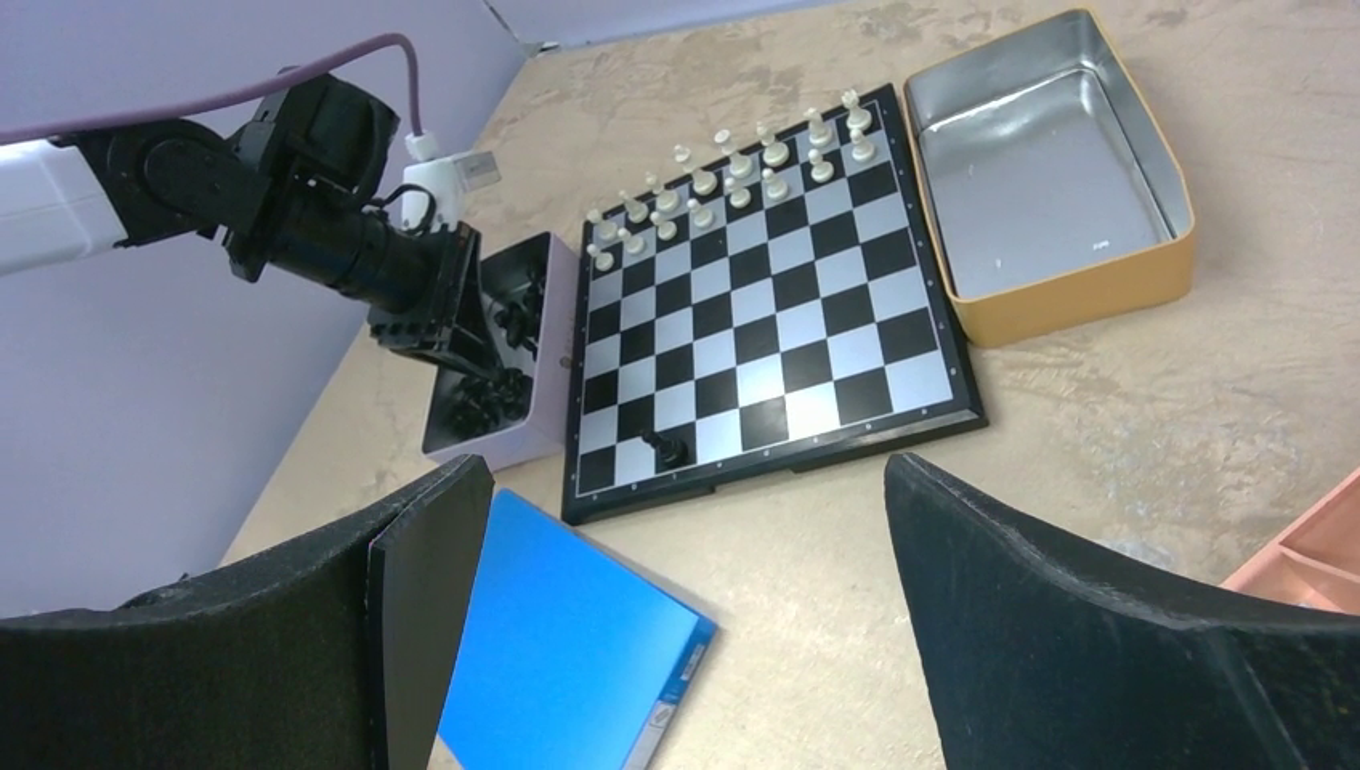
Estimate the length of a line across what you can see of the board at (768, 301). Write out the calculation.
Actual size ≈ 27.4 cm
Edge pixels: (573, 355), (933, 256)
Size in pixels = sqrt((933 - 573)^2 + (355 - 256)^2) = 373 px
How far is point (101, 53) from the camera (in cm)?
59.1
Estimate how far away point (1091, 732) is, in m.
0.073
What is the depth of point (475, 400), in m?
0.587
